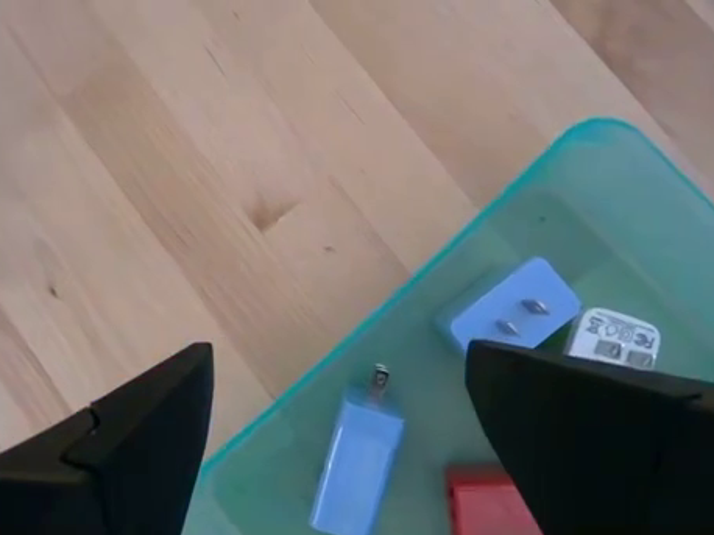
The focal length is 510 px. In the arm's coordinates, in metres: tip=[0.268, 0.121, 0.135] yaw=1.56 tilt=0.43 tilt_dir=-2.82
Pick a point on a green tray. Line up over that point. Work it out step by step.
Green tray: at (604, 211)
Spot straight below the gripper: (363, 328)
Error right in the picture ≈ 0.118 m
Error up in the picture ≈ 0.059 m
Picture right, in the arm's axes = (cos(yaw), sin(yaw)) = (cos(1.56), sin(1.56)) = (0.011, 1.000)
Picture up, in the arm's axes = (-sin(yaw), cos(yaw)) = (-1.000, 0.011)
Move = error right × picture right + error up × picture up = 0.118 × (0.011, 1.000) + 0.059 × (-1.000, 0.011) = (-0.058, 0.119) m
Target = tip + move = (0.268, 0.121) + (-0.058, 0.119) = (0.210, 0.240) m
Distance to move = √((-0.058)² + 0.119²) = 0.132 m
Lined up before moving (within 0.02 m)? 0.132 ≥ 0.02, so no
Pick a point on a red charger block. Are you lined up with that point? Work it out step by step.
Red charger block: at (496, 531)
Spot straight below the gripper: (363, 328)
Error right in the picture ≈ 0.060 m
Error up in the picture ≈ -0.086 m
Picture right, in the arm's axes = (cos(yaw), sin(yaw)) = (cos(1.56), sin(1.56)) = (0.011, 1.000)
Picture up, in the arm's axes = (-sin(yaw), cos(yaw)) = (-1.000, 0.011)
Move = error right × picture right + error up × picture up = 0.060 × (0.011, 1.000) + (-0.086) × (-1.000, 0.011) = (0.087, 0.059) m
Target = tip + move = (0.268, 0.121) + (0.087, 0.059) = (0.355, 0.180) m
Distance to move = √(0.087² + 0.059²) = 0.105 m
Lined up (within 0.02 m)? 0.105 ≥ 0.02, so no
